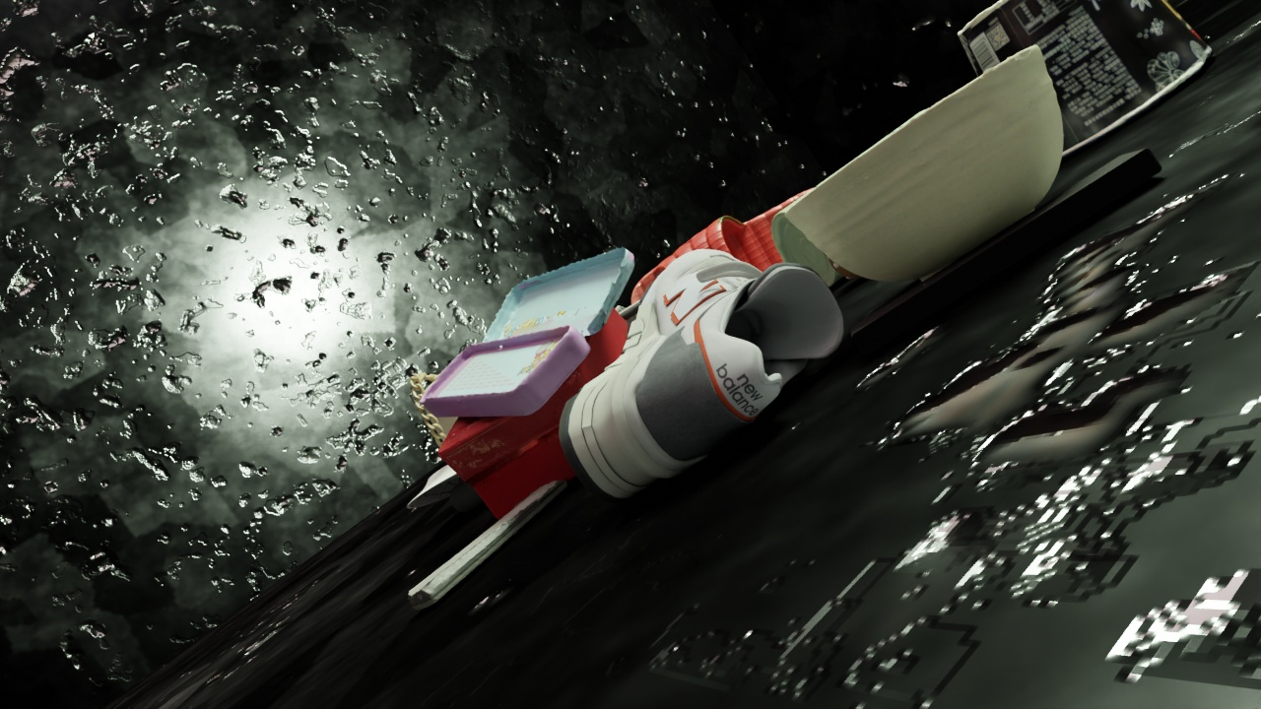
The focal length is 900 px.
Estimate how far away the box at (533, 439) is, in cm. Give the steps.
Edges: (442, 460), (629, 328)
Real size across the view ≈ 18.5 cm
Apparent size = sqrt((629 - 442)^2 + (460 - 328)^2) = 229 px
Distance from the camera = focal length * real size / apparent size = 900 * 18.5 / 229 = 72.7 cm
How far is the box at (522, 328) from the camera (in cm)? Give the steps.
Edges: (617, 248), (473, 417)
Real size across the view ≈ 17.7 cm
Apparent size = sqrt((617 - 473)^2 + (417 - 248)^2) = 222 px
Distance from the camera = focal length * real size / apparent size = 900 * 17.7 / 222 = 71.8 cm
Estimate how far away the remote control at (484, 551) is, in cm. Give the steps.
Edges: (410, 605), (566, 483)
Real size across the view ≈ 13.5 cm
Apparent size = sqrt((566 - 410)^2 + (605 - 483)^2) = 198 px
Distance from the camera = focal length * real size / apparent size = 900 * 13.5 / 198 = 61.4 cm
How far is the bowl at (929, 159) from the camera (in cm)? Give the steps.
Edges: (815, 247), (1057, 94)
Real size across the view ≈ 15.3 cm
Apparent size = sqrt((1057 - 815)^2 + (247 - 94)^2) = 286 px
Distance from the camera = focal length * real size / apparent size = 900 * 15.3 / 286 = 48.1 cm
